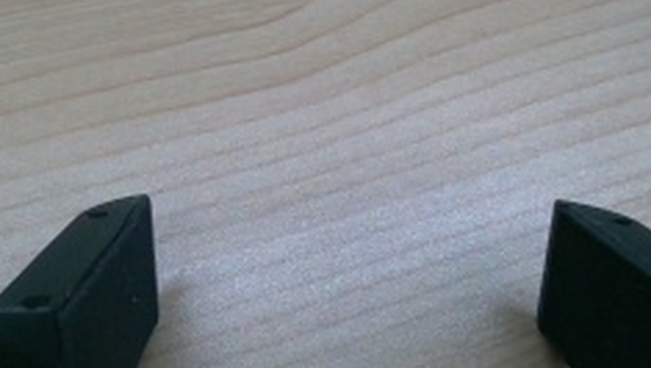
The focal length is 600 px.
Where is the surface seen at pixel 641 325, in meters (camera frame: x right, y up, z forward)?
(0.037, -0.017, 0.073)

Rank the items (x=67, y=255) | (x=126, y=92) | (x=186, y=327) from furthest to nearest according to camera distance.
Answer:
(x=126, y=92)
(x=186, y=327)
(x=67, y=255)

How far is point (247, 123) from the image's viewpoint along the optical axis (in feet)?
0.42

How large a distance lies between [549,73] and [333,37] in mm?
50

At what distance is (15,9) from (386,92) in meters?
0.09

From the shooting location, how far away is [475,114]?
0.440 ft

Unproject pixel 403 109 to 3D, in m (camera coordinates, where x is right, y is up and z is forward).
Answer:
(0.017, 0.016, 0.134)

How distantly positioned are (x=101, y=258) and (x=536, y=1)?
0.411 ft

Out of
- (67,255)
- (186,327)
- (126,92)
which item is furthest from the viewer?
(126,92)

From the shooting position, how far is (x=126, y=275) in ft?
0.26

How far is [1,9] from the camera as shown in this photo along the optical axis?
14.1 centimetres

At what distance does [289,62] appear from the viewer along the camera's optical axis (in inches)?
5.45

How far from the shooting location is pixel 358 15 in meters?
0.15

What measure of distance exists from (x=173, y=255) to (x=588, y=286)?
0.234 feet

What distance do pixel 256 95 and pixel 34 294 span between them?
0.08 metres

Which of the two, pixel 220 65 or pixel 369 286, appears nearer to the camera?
pixel 369 286

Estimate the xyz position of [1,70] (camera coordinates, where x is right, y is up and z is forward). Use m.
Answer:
(-0.073, 0.026, 0.132)

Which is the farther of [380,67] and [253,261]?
[380,67]

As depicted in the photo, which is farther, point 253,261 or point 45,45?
point 45,45

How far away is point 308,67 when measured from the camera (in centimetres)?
13.8

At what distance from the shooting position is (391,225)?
119mm

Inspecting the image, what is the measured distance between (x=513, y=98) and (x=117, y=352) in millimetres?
101

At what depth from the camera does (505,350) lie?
0.354 ft
